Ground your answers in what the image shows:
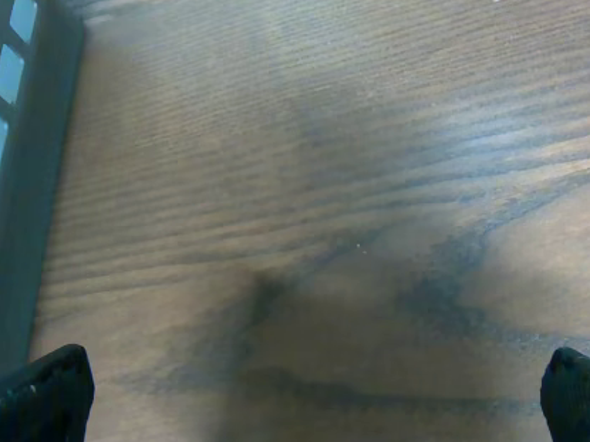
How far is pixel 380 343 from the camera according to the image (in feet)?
0.576

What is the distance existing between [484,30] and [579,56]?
0.143 ft

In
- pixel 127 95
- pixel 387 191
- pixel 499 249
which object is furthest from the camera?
pixel 127 95

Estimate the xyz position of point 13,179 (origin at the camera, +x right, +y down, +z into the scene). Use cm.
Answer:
(-12.5, -1.8, 21.0)

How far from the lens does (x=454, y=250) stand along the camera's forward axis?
0.591 feet

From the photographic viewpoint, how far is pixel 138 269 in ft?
0.704

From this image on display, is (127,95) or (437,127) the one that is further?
(127,95)

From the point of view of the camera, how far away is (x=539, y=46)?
7.95 inches

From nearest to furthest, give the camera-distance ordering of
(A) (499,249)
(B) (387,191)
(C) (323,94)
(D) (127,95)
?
(A) (499,249) → (B) (387,191) → (C) (323,94) → (D) (127,95)

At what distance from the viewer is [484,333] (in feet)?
0.548

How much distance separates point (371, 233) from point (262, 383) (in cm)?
7.4

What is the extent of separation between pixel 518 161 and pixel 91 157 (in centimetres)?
20.8

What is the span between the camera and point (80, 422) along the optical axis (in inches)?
3.74

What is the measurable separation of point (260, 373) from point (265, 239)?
55mm

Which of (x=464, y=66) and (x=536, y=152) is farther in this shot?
(x=464, y=66)

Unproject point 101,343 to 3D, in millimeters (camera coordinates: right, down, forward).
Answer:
(-84, 53, 206)

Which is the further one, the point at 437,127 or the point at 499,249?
the point at 437,127

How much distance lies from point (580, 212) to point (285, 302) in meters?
0.122

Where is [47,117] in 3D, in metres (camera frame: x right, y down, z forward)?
(-0.129, -0.054, 0.245)

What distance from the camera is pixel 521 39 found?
0.206 metres

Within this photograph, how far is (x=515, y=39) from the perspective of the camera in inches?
8.13

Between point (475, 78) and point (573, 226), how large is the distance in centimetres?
7.9

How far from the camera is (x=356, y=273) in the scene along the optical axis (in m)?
0.188
